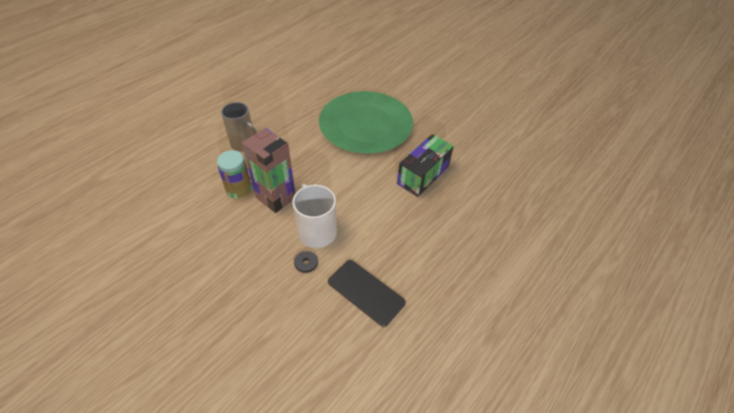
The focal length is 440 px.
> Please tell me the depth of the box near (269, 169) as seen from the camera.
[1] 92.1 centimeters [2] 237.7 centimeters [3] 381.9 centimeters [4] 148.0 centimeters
1
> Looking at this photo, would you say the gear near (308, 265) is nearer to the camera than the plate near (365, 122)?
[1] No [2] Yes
2
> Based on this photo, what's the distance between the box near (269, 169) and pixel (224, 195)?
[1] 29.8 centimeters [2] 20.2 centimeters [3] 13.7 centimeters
2
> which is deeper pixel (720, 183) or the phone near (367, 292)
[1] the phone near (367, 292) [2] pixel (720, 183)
2
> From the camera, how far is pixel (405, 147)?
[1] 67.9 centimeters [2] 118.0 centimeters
2
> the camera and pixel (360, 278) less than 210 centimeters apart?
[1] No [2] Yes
2
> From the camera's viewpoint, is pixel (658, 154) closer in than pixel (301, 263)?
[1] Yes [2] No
2
